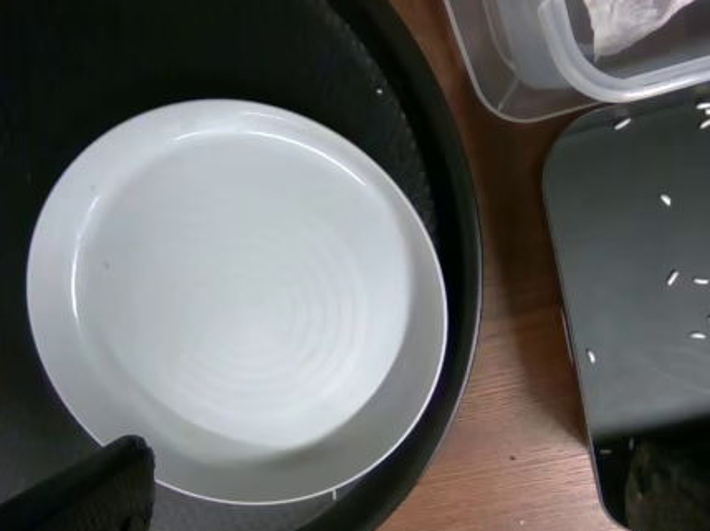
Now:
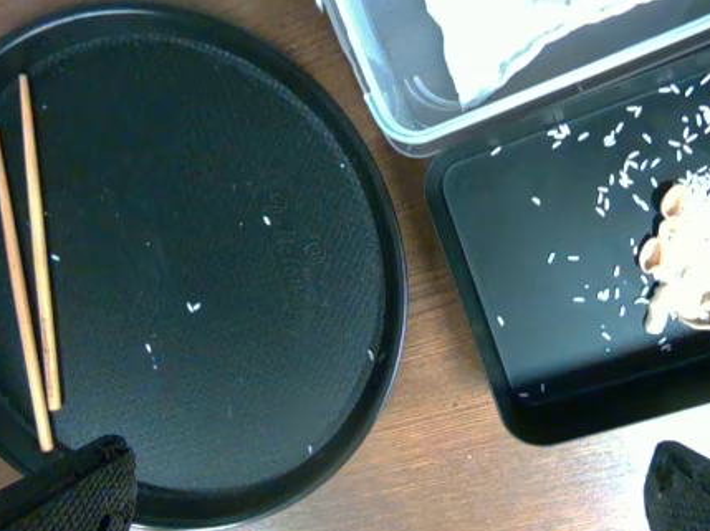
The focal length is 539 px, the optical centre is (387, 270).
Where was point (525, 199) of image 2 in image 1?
[652, 195]
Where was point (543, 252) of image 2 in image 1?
[663, 269]
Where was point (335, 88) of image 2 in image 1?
[404, 6]
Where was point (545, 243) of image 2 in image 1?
[667, 258]
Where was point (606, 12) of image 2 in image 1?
out of view
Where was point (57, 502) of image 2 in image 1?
on the gripper
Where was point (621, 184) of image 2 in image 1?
out of view
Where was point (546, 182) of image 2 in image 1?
[685, 175]
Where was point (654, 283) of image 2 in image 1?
out of view
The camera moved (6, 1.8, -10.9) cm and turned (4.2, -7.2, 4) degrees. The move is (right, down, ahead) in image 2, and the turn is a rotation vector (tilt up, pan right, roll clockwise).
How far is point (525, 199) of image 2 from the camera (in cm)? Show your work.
Same point in image 1: (652, 195)
Lens distortion: small
With the camera's turn undone = (652, 195) rotated by (-4.2, 7.2, -4) degrees = (734, 209)
Disparity in x = 734 - 525 = 209 px
Pixels from centre = 734 - 387 = 347 px
Depth = (focal length * move right - pixels from centre * move ahead) / disparity = (539 * 6 - 347 * (-10.9)) / 209 = (3234 - (-3782.3)) / 209 = 7016.3 / 209 = 33.6 cm
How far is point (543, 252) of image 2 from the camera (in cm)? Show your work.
Same point in image 1: (663, 269)
Lens distortion: small
With the camera's turn undone = (663, 269) rotated by (-4.2, 7.2, -4) degrees = (756, 287)
Disparity in x = 756 - 543 = 213 px
Pixels from centre = 756 - 387 = 369 px
Depth = (focal length * move right - pixels from centre * move ahead) / disparity = (539 * 6 - 369 * (-10.9)) / 213 = (3234 - (-4022.1)) / 213 = 7256.1 / 213 = 34.1 cm
